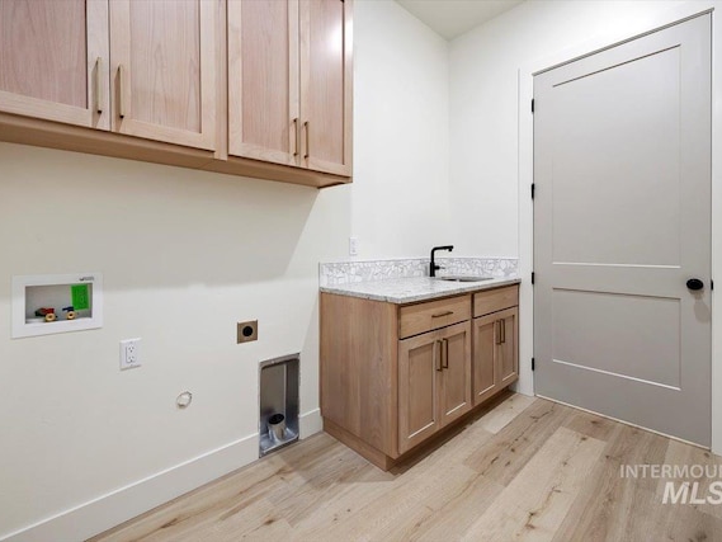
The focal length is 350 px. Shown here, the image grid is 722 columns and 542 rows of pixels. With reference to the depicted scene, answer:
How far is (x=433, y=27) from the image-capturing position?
279 centimetres

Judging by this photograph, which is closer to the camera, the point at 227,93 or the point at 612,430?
the point at 227,93

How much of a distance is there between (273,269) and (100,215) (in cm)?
78

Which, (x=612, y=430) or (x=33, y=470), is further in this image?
(x=612, y=430)

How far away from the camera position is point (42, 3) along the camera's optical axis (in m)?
1.05

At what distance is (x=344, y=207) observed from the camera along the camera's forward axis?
224 centimetres

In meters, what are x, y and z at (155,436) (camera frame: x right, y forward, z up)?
(-0.89, 1.56, -0.71)

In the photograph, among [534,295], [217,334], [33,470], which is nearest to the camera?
[33,470]

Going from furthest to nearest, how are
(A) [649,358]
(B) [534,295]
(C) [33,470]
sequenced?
(B) [534,295] → (A) [649,358] → (C) [33,470]

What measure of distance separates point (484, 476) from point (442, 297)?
0.88 metres

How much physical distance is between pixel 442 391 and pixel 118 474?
149 centimetres

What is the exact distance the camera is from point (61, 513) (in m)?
1.34

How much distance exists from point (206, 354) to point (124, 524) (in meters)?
0.71

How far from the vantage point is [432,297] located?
1.80 metres

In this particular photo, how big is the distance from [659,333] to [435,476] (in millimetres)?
1530

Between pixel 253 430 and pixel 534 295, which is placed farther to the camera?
pixel 534 295

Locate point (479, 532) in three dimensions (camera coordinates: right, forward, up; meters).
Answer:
(0.46, 1.36, -1.01)

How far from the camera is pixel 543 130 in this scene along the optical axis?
2.41 m

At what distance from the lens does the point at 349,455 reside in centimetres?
190

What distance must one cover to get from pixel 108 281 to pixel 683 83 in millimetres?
2977

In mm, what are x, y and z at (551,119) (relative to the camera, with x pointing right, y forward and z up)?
(1298, 2381, 1028)

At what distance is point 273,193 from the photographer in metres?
1.91

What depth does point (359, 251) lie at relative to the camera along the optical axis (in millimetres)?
2331
